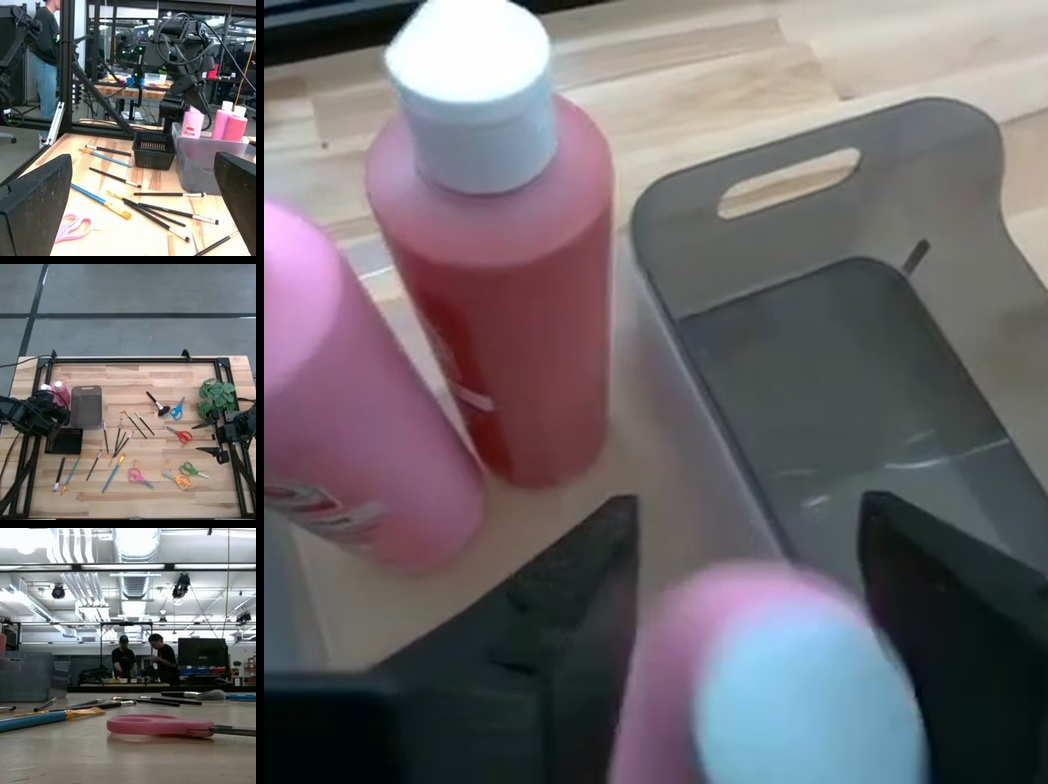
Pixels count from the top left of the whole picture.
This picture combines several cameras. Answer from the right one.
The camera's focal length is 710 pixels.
- From where this photo was taken, how far away is the grey bin at (942, 436), in mm?
- Approx. 283 millimetres.
- what sideways move puts the gripper in line with the grey bin at (942, 436), in mm?
- Right: 92 millimetres.
- Give me the in-plane correction for aiming the gripper at the pink bottle at (778, 676). Measure in mm.
- Right: 1 millimetre and down: 6 millimetres.
